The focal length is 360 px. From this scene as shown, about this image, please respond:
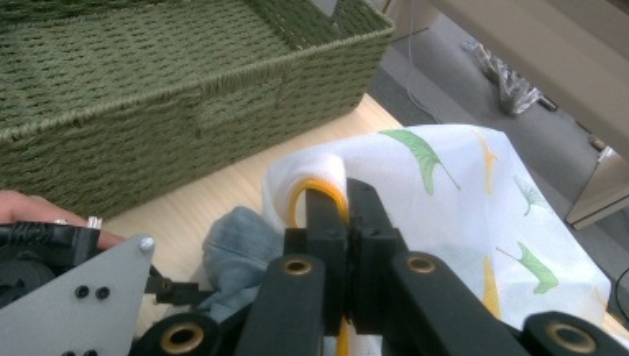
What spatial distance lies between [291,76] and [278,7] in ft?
0.758

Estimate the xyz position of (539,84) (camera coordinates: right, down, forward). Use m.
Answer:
(0.838, -0.349, 1.352)

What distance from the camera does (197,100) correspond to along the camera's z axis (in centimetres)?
26.0

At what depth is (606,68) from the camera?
3.907 ft

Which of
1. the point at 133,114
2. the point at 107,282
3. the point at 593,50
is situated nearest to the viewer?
the point at 107,282

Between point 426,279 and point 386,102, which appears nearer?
point 426,279

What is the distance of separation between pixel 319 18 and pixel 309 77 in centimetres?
15.6

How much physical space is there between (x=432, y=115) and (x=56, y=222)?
1.654 meters

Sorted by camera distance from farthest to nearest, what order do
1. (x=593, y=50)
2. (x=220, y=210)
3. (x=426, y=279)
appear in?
1. (x=593, y=50)
2. (x=220, y=210)
3. (x=426, y=279)

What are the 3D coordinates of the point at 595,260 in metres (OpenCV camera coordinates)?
(1.109, 0.325, 1.425)

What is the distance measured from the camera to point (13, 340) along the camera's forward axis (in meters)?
0.109

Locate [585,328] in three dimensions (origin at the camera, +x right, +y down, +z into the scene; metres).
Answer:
(0.043, 0.024, 0.057)

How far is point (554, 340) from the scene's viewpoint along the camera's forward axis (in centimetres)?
5.4

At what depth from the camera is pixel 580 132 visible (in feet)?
6.359

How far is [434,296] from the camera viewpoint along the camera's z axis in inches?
2.42

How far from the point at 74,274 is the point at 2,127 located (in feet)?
0.905

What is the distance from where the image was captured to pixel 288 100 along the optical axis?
1.121 ft

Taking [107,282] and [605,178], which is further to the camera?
[605,178]

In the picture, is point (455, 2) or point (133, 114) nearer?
point (133, 114)

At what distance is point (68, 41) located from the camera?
38.3 centimetres

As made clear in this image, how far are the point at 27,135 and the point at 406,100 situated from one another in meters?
1.594

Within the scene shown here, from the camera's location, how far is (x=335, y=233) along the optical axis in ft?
0.263
